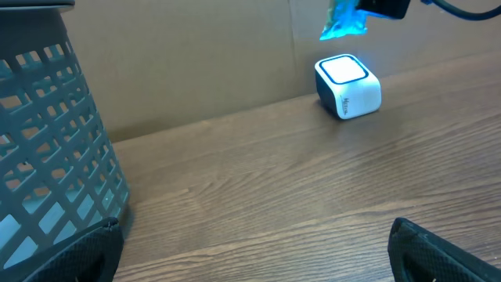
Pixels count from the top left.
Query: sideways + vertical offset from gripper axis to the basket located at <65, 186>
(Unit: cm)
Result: left: 16.7 centimeters, then down: 6.4 centimeters
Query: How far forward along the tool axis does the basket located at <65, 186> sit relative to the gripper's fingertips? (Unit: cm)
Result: 11.4 centimeters
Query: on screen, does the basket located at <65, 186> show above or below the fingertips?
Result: above
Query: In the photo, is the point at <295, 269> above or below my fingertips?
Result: below
